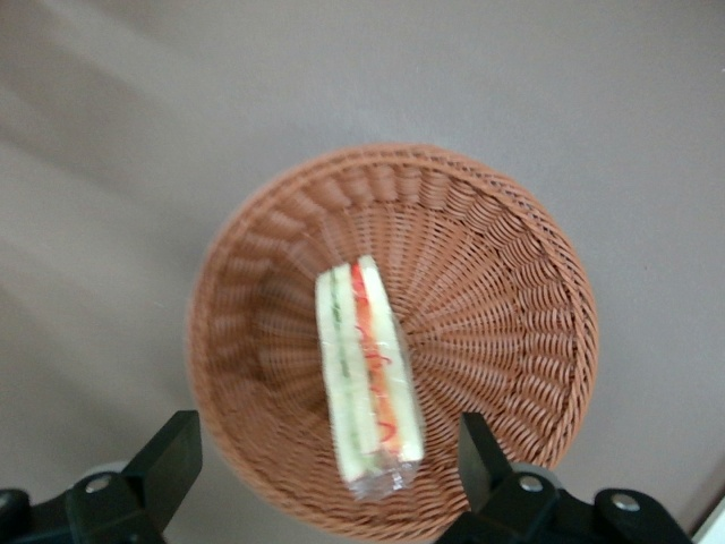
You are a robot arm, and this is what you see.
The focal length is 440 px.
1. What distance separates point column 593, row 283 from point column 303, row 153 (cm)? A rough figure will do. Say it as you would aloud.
twenty-six centimetres
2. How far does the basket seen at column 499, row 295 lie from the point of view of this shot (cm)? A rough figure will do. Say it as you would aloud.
thirty-five centimetres
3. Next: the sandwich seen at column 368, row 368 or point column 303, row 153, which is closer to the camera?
the sandwich seen at column 368, row 368
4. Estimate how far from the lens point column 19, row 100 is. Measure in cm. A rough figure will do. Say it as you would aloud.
thirty-five centimetres
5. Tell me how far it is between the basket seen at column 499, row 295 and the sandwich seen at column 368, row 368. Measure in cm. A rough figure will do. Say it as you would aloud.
thirteen centimetres
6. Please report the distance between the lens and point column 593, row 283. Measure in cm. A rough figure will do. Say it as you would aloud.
thirty-six centimetres
